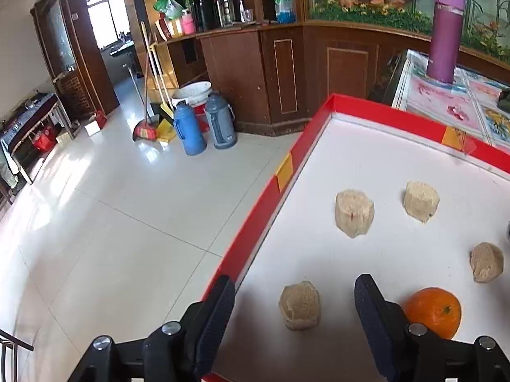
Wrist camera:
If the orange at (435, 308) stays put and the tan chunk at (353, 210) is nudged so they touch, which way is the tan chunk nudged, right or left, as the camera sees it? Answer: Right
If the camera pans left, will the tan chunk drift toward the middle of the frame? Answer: No
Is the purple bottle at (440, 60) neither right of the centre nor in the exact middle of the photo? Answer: No
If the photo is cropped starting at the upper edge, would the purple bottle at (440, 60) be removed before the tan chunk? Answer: Yes
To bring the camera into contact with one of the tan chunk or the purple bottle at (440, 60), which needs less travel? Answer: The tan chunk
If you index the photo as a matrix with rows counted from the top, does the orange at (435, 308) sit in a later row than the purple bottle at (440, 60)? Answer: Yes
